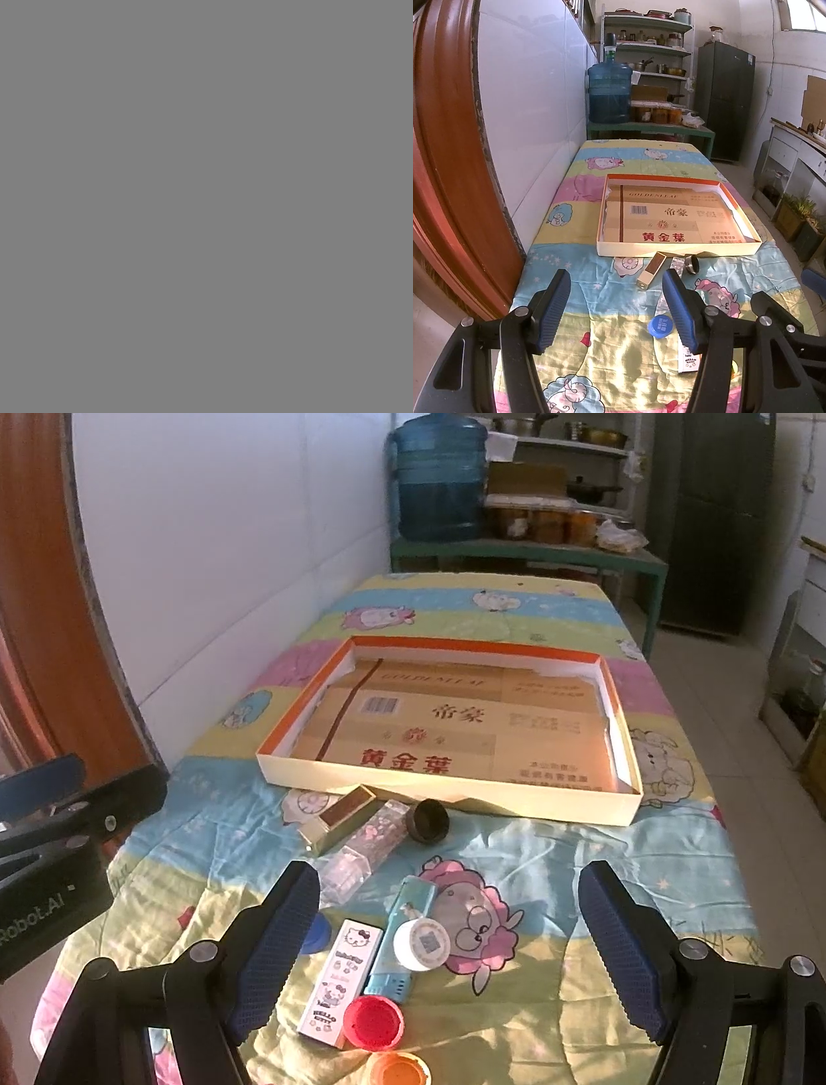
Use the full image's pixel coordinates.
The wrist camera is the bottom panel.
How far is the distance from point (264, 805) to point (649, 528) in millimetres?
2265

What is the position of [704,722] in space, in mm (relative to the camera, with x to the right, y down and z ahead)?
(1042, -100, 1197)

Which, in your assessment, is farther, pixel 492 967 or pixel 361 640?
pixel 361 640

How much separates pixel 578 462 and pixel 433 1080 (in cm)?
251.9

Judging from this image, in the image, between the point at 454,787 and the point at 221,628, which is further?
the point at 221,628

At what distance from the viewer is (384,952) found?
0.207 meters

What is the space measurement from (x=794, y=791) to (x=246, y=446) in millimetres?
1617

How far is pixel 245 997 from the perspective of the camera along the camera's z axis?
2.61 inches

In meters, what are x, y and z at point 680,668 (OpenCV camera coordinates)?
(1.175, -0.366, 1.509)

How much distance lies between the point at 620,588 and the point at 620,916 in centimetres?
230.0

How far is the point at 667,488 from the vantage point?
4.672 feet

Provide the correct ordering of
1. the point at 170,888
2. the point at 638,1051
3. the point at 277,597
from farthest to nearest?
the point at 277,597 → the point at 170,888 → the point at 638,1051

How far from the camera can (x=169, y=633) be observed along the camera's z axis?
34.0cm

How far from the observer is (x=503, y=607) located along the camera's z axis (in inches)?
24.47

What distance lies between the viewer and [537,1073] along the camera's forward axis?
15.2 centimetres

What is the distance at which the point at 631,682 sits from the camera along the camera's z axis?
0.432 meters

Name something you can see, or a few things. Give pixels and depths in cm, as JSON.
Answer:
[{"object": "tablecloth", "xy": [524, 855], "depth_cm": 26.1}]

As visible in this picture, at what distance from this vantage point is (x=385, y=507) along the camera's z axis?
0.975 metres
